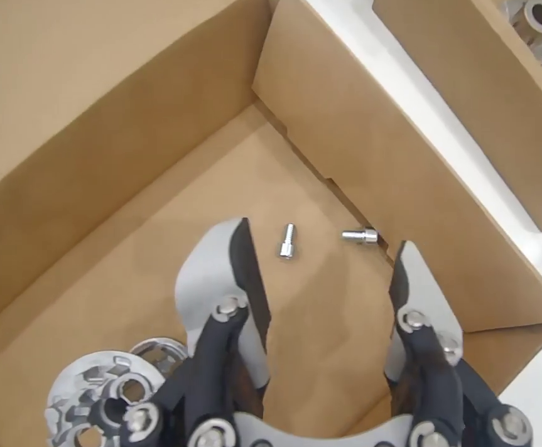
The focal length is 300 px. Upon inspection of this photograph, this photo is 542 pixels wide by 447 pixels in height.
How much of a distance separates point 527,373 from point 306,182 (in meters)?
0.224

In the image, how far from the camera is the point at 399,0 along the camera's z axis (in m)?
0.198

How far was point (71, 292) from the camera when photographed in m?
0.202

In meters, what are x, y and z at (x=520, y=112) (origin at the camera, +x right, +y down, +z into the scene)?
(0.149, -0.068, 0.164)

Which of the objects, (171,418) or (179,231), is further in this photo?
(179,231)

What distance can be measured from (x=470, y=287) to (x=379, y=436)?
5.40 inches

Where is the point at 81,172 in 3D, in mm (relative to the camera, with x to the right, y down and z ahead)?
(-100, -26, 168)

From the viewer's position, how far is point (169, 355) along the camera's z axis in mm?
186

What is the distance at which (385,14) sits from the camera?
216 millimetres

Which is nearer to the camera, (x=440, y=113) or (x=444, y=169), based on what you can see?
(x=444, y=169)

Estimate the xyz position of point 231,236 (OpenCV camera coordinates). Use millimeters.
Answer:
(-14, 5, 114)

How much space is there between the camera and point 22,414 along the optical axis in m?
0.193

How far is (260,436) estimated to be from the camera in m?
0.062

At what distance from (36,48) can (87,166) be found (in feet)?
0.230

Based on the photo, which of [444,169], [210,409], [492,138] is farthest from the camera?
[492,138]

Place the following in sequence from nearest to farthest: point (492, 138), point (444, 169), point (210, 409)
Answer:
point (210, 409) → point (444, 169) → point (492, 138)

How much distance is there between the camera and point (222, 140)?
0.704 ft

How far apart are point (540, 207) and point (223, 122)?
230 millimetres

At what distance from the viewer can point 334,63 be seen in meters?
0.158

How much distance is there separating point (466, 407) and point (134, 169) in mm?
199

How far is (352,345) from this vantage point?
19.1 centimetres
